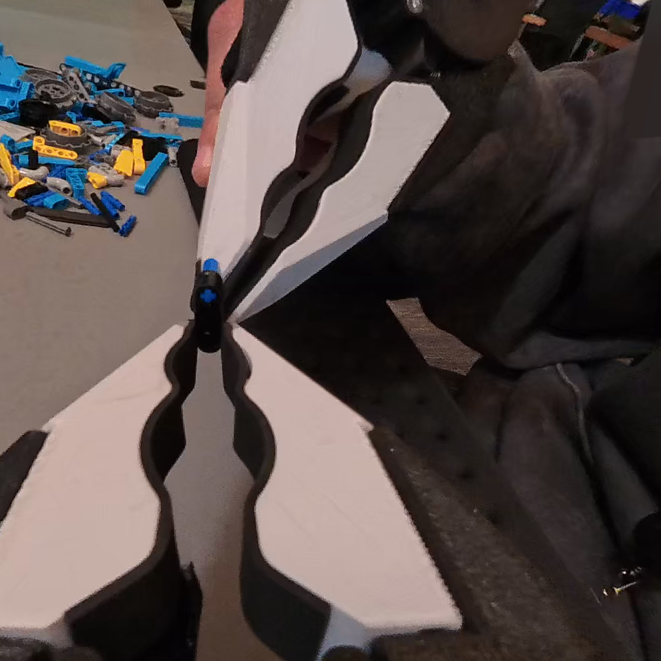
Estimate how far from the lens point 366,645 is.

2.4 in

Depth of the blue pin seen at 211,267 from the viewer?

5.9 in

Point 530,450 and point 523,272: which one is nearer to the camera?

Point 530,450

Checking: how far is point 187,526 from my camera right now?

7.3 in

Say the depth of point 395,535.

3.0 in

